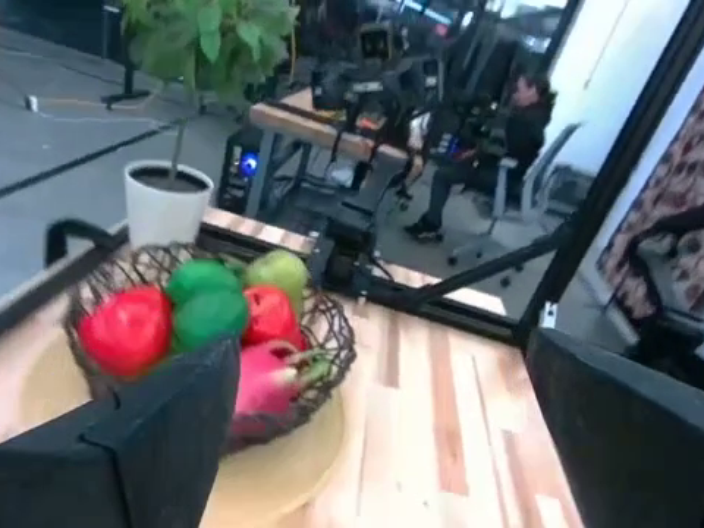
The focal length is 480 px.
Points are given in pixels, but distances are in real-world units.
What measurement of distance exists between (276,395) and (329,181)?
2.971 meters

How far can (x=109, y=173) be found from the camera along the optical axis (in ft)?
10.497

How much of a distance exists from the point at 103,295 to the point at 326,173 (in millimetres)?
2863

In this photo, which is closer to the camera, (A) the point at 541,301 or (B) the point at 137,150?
(A) the point at 541,301

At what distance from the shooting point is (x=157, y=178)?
0.767 m

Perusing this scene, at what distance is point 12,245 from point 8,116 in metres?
1.978

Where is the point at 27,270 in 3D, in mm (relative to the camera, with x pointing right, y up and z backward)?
(-1444, -29, -2058)

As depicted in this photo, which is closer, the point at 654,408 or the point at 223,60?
the point at 654,408

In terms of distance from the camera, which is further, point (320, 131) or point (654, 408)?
point (320, 131)

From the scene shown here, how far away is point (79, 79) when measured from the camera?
4.700m

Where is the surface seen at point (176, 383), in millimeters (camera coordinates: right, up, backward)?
(-29, -20, -77)

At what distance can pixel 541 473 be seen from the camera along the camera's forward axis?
24.23 inches

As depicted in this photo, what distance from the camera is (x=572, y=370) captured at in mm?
88

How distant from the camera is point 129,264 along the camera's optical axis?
1.895 feet

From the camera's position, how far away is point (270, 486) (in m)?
0.481

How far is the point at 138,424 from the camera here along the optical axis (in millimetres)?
64

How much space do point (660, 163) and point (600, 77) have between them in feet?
4.068
